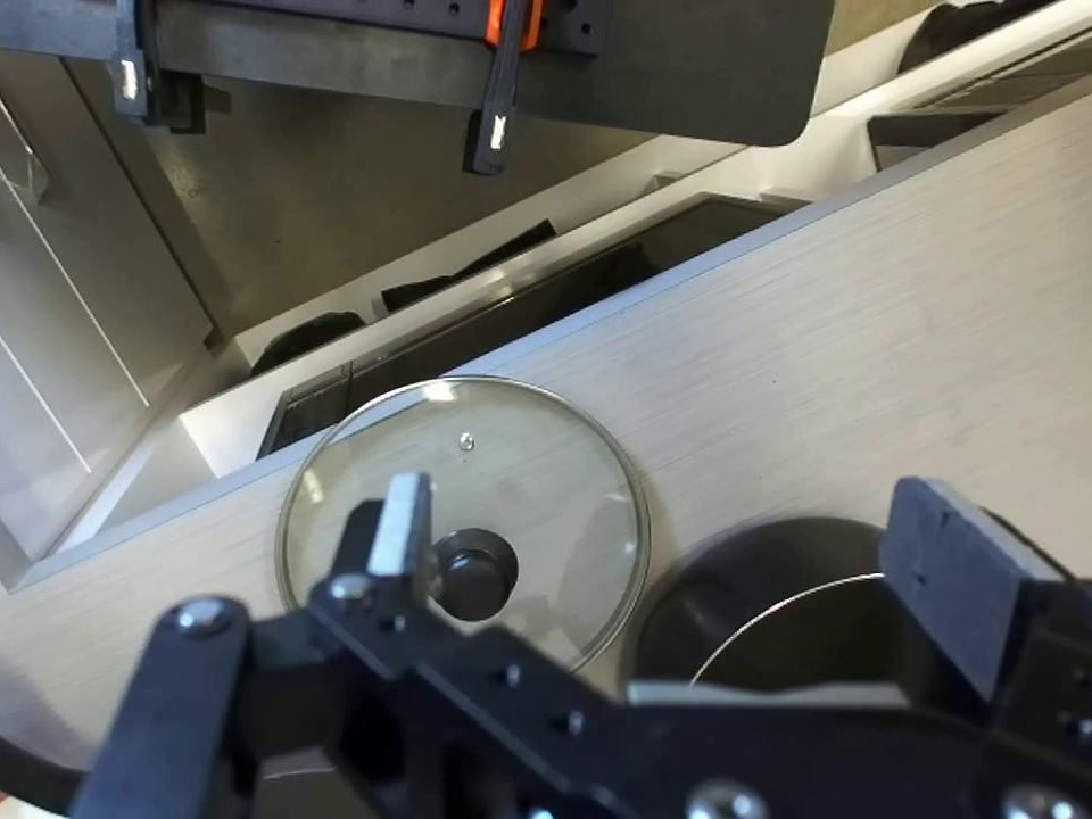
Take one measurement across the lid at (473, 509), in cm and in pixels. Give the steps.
Physical size ≈ 24.0 cm
Edge pixels: (296, 473), (650, 546)
Apparent size = sqrt((650 - 296)^2 + (546 - 473)^2) = 361 px
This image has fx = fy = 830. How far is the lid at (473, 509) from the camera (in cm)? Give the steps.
Depth = focal length * physical size / apparent size = 830 * 24.0 / 361 = 55.2 cm
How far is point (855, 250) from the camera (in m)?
0.534
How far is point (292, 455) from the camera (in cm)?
55.0
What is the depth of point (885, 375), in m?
0.561
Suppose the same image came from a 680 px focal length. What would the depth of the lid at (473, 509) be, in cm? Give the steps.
Depth = focal length * physical size / apparent size = 680 * 24.0 / 361 = 45.2 cm
